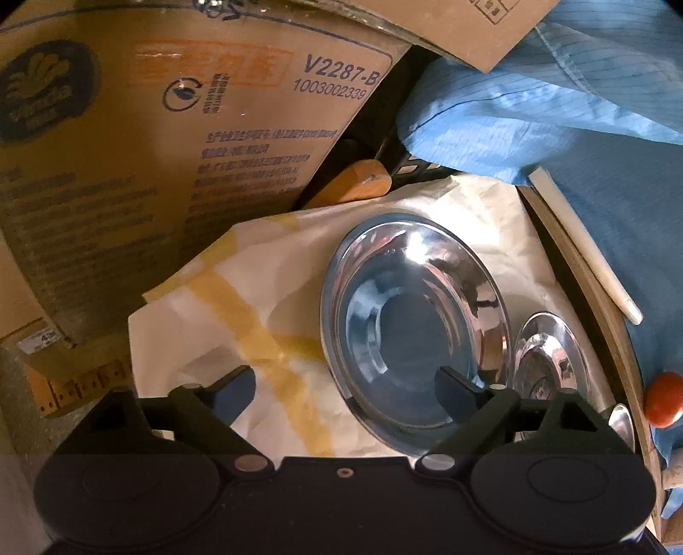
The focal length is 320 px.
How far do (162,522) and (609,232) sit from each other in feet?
1.383

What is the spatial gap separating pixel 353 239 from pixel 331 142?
69 millimetres

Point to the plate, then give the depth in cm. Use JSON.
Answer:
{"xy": [551, 354], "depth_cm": 29.7}

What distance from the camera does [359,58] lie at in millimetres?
132

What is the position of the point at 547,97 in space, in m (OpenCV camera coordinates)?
(0.129, -0.127, 0.143)

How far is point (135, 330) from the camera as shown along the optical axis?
14.6 centimetres

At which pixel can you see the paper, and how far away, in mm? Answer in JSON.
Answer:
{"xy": [239, 308], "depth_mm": 161}

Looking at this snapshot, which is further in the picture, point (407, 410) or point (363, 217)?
point (363, 217)

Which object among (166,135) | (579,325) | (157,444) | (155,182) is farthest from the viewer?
(579,325)

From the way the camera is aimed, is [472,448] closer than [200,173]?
Yes

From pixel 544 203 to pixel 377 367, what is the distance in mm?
252

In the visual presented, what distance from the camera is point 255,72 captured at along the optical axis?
0.110 m

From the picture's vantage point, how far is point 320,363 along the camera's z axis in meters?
0.187

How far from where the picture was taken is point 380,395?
7.47 inches

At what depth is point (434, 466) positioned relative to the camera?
5.8cm

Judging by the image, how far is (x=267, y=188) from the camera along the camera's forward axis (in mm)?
200

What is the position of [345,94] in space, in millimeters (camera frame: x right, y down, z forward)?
(1, -115, 156)

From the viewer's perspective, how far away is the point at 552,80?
121 millimetres

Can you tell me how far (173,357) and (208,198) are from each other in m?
0.094
